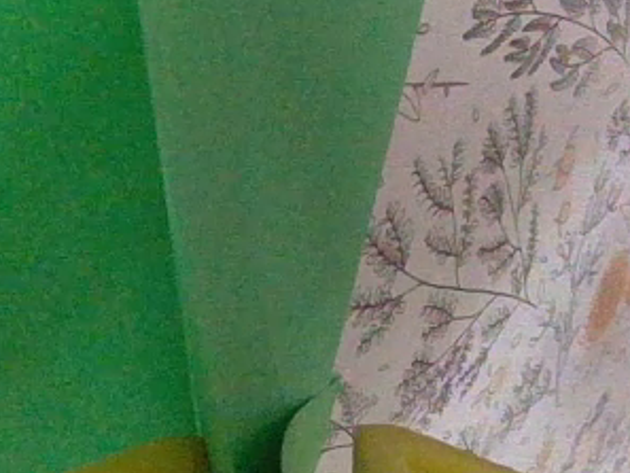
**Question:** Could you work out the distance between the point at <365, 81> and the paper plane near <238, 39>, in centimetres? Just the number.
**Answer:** 3.6

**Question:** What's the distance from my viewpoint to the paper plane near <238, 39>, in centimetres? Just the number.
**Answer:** 11.4

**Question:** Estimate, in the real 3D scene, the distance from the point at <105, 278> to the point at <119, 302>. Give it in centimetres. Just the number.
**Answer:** 0.5

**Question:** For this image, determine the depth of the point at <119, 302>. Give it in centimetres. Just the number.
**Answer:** 11.2

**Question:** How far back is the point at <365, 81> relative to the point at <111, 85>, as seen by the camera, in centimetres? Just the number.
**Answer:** 4.6

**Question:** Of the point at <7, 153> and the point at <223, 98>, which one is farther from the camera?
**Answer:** point at <223, 98>

